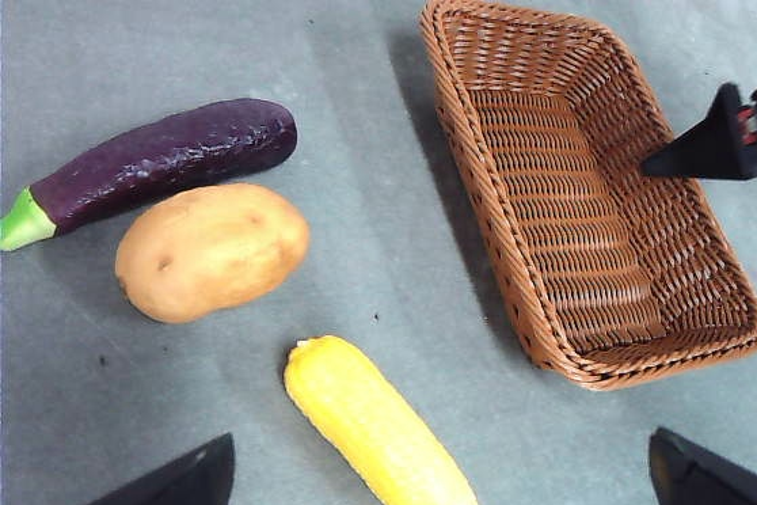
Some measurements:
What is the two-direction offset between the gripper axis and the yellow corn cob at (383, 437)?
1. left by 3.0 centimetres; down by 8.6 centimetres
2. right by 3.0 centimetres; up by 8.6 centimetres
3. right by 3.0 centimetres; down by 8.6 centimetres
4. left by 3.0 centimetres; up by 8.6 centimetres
1
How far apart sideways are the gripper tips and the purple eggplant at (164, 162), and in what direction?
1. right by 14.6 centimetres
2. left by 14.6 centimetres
2
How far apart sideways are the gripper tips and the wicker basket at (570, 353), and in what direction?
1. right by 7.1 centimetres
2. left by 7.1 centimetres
1
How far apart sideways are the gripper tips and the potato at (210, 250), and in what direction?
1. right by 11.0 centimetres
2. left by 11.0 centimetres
2
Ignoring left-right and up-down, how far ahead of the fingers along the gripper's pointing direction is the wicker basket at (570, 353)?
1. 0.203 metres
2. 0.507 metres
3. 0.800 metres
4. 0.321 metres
1
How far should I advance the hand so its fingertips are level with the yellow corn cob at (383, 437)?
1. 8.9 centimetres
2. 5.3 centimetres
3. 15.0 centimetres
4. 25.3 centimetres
3
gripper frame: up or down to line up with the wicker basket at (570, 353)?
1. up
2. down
2
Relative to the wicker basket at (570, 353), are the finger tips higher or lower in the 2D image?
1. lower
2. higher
1
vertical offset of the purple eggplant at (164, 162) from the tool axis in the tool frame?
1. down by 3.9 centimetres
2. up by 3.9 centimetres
2
